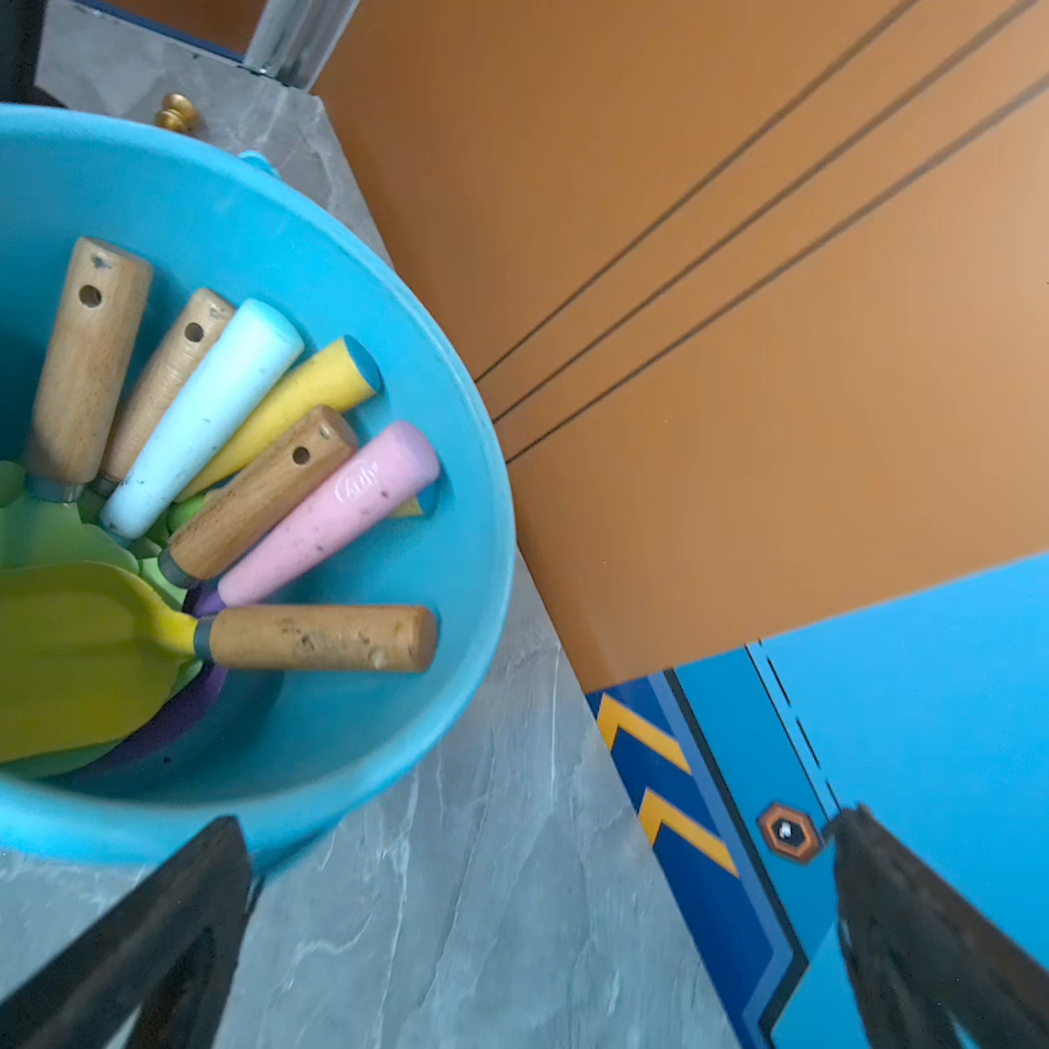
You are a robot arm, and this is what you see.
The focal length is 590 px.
The yellow blade at (51, 653) is how far from the camera, in centimetres? Digits only. 21.8
The wooden handle at (103, 296), length end to end, in centimetres? Digits only. 8.1
what's the real distance the yellow blade at (51, 653) to the wooden handle at (103, 296)
Measure in centimetres. Digits only. 12.3
